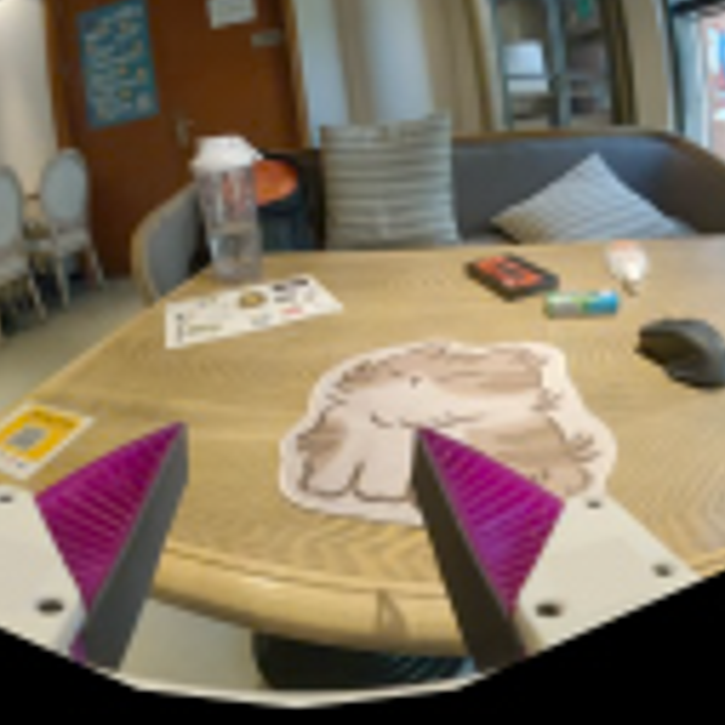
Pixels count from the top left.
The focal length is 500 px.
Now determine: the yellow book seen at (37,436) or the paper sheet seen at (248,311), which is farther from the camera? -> paper sheet
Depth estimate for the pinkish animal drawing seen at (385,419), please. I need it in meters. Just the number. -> 0.402
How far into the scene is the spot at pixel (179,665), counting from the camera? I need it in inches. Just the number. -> 34.3
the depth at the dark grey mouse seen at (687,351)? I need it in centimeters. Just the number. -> 37.5
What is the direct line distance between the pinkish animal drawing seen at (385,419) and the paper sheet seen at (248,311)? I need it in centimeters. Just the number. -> 30.9
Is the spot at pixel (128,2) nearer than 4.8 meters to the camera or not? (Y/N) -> Y
